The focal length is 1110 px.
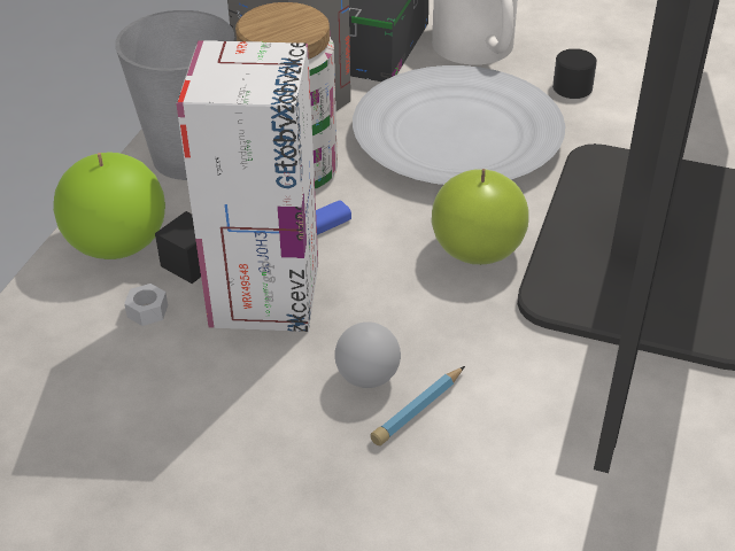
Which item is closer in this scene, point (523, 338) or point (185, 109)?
point (185, 109)

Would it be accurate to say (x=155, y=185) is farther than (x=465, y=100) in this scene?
No

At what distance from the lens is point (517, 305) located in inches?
30.84

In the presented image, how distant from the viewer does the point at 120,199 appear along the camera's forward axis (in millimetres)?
776

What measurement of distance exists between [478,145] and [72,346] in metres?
0.371

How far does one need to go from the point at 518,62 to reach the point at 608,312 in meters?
0.345

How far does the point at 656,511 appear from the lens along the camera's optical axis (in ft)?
2.140

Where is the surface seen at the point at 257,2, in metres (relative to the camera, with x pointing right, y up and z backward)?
(-0.086, 0.215, -0.873)

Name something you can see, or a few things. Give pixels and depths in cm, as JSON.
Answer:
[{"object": "block", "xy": [179, 248], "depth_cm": 78.6}, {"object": "nut", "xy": [146, 297], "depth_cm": 78.4}, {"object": "plate", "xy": [458, 123], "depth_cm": 94.5}, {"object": "cylinder", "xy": [574, 74], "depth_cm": 96.2}]

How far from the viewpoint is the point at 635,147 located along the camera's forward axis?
744 mm

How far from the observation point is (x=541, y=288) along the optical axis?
78.2 centimetres

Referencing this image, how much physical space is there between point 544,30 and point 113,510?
64.4 cm

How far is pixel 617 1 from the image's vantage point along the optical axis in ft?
3.643

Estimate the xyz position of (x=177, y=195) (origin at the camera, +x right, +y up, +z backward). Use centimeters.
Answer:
(-15.1, 6.3, -88.0)

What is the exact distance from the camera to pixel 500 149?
916 millimetres

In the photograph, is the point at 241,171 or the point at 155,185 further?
the point at 155,185

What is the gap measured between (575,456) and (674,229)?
23.0cm

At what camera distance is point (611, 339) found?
2.459ft
